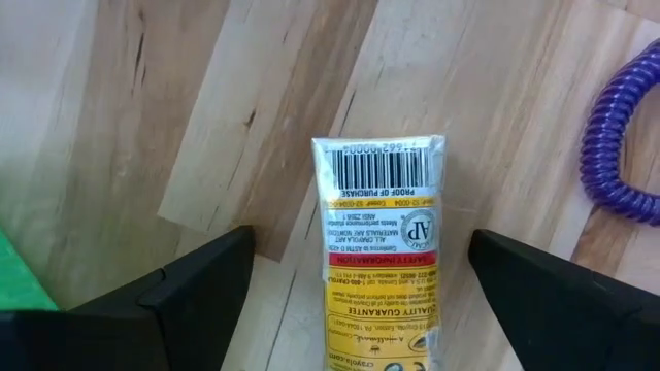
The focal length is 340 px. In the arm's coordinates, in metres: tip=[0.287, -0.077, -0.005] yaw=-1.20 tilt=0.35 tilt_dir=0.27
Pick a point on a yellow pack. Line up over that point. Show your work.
Yellow pack: pixel (381, 257)
Where the gripper would land: (363, 246)
Offset right in the picture ≈ 0.001 m
Offset up in the picture ≈ 0.002 m
Picture right, in the arm's axes = (cos(yaw), sin(yaw)) = (cos(-1.20), sin(-1.20)) = (0.362, -0.932)
Picture up, in the arm's axes = (-sin(yaw), cos(yaw)) = (0.932, 0.362)
Move = offset right · picture right + offset up · picture up = 0.001 · (0.362, -0.932) + 0.002 · (0.932, 0.362) = (0.002, 0.000) m
Target = tip + move = (0.287, -0.077) + (0.002, 0.000) = (0.289, -0.077) m
Length of the move = √(0.002² + 0.000²) = 0.002 m
Lined up before the move (within 0.02 m)? 0.002 < 0.02, so yes
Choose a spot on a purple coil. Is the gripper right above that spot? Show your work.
Purple coil: pixel (601, 144)
Where the gripper would land: (363, 246)
Offset right in the picture ≈ 0.065 m
Offset up in the picture ≈ 0.030 m
Picture right, in the arm's axes = (cos(yaw), sin(yaw)) = (cos(-1.20), sin(-1.20)) = (0.362, -0.932)
Picture up, in the arm's axes = (-sin(yaw), cos(yaw)) = (0.932, 0.362)
Move = offset right · picture right + offset up · picture up = 0.065 · (0.362, -0.932) + 0.030 · (0.932, 0.362) = (0.051, -0.050) m
Target = tip + move = (0.287, -0.077) + (0.051, -0.050) = (0.338, -0.127) m
Length of the move = √(0.051² + (-0.050)²) = 0.071 m
Lined up (within 0.02 m)? 0.071 ≥ 0.02, so no
